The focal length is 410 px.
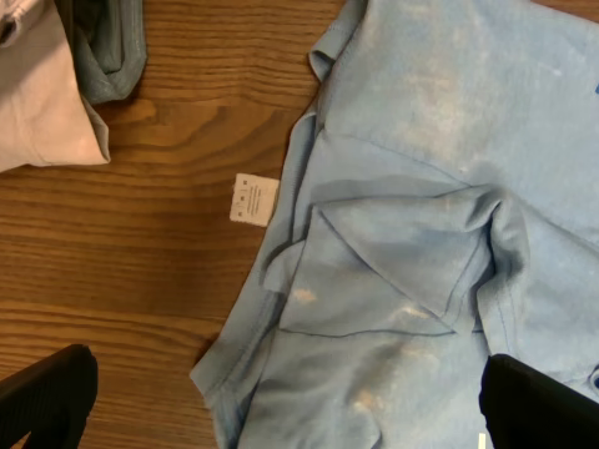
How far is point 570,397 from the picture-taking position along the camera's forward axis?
7.1 cm

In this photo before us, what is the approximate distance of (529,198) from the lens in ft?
0.713

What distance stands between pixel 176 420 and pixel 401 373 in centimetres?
13.8

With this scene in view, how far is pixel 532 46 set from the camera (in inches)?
8.19

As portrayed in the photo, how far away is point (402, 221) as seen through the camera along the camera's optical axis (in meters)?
0.201

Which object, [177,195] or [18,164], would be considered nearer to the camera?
[18,164]

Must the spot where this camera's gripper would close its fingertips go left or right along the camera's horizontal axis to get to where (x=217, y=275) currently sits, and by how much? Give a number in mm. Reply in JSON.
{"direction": "left", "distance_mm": 44}

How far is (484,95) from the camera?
0.212 metres

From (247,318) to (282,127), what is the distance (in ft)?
0.358

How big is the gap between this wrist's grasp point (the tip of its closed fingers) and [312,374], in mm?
134

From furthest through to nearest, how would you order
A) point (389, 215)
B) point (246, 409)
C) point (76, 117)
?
point (246, 409) → point (389, 215) → point (76, 117)

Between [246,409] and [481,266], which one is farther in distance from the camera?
[246,409]

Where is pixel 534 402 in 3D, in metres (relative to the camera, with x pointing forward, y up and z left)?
(0.076, -0.033, -0.044)

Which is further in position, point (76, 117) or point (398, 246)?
point (398, 246)

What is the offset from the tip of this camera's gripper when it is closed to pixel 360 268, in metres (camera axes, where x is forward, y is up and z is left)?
(0.104, 0.012, -0.032)

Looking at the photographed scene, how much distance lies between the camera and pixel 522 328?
0.203 m

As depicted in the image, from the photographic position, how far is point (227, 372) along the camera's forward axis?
0.745 ft

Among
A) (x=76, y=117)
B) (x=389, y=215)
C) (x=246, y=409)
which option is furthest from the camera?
(x=246, y=409)

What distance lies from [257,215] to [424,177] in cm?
9.3

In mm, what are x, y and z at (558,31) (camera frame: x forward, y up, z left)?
(207, 98, -132)

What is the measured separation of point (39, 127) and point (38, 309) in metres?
0.126

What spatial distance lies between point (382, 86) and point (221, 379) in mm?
183

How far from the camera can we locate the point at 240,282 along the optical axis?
0.757ft

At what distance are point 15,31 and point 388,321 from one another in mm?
190

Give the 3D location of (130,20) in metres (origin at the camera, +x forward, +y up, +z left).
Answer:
(0.210, 0.107, 0.089)

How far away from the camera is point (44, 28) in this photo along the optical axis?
0.150 metres

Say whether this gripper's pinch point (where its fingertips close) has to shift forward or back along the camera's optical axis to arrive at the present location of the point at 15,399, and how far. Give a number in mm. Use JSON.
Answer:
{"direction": "back", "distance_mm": 27}
